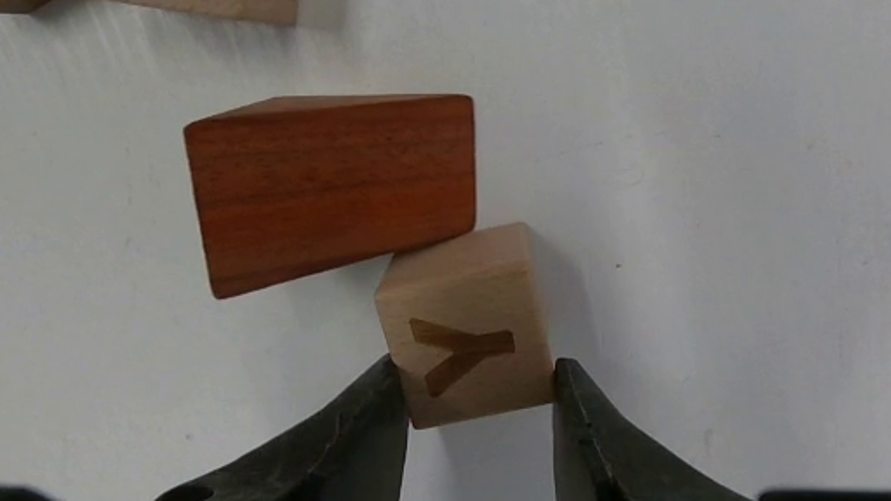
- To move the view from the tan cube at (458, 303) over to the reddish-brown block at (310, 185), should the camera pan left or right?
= left
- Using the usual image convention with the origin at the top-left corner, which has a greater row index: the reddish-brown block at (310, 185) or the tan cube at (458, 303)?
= the tan cube
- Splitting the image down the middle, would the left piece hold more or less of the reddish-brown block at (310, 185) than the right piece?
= more
